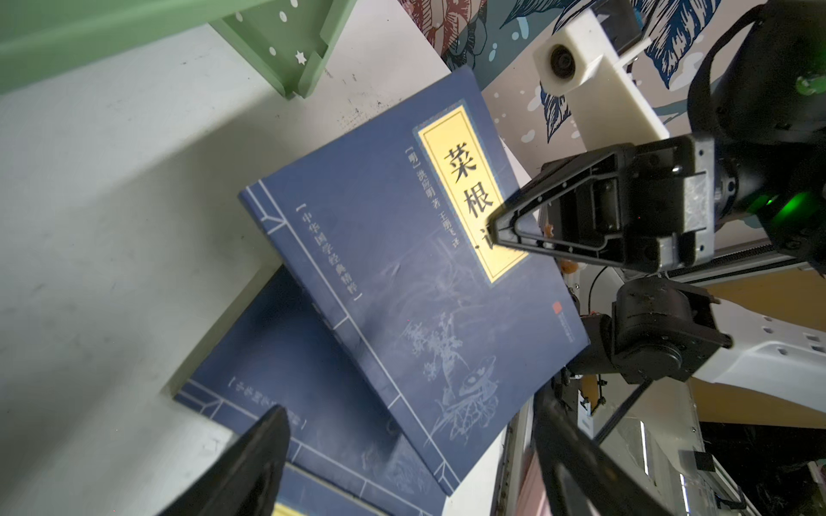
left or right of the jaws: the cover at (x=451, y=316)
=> Right
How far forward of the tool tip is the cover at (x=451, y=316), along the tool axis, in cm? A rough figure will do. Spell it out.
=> Seven centimetres
